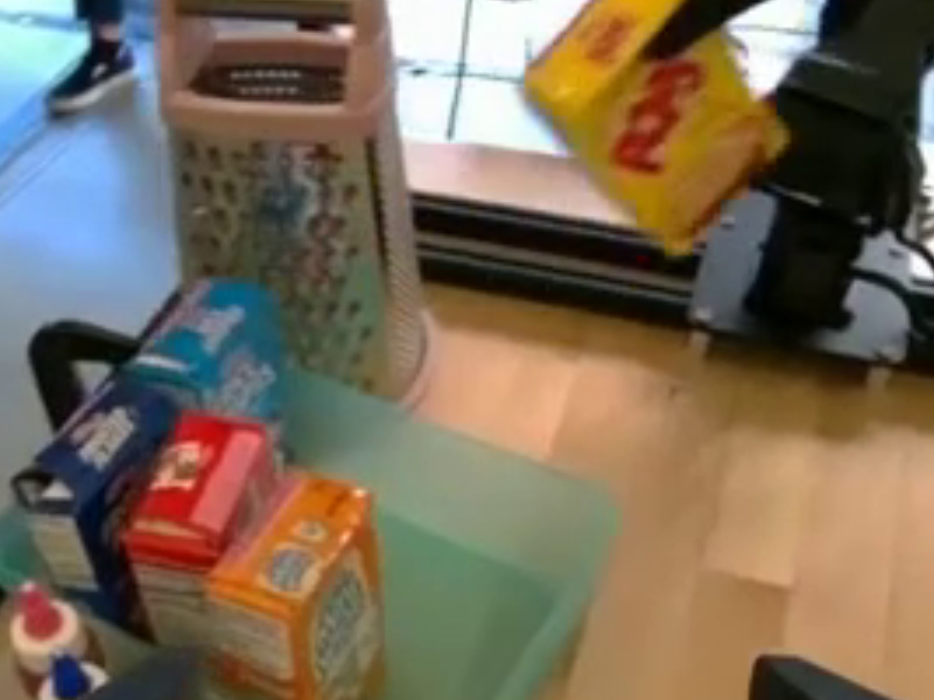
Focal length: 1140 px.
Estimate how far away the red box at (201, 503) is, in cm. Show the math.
Actual size ≈ 9.3 cm
Edge pixels: (151, 624), (236, 421)
Size in the image = sqrt((236 - 151)^2 + (624 - 421)^2) = 220 px
Distance = focal length * actual size / size in the image = 1140 * 9.3 / 220 = 48.2 cm
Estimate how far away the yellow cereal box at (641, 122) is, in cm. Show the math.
Actual size ≈ 8.0 cm
Edge pixels: (592, 171), (726, 38)
Size in the image = sqrt((726 - 592)^2 + (171 - 38)^2) = 189 px
Distance = focal length * actual size / size in the image = 1140 * 8.0 / 189 = 48.3 cm
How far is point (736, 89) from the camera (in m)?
0.501
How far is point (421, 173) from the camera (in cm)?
84.5
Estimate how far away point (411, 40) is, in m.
2.631
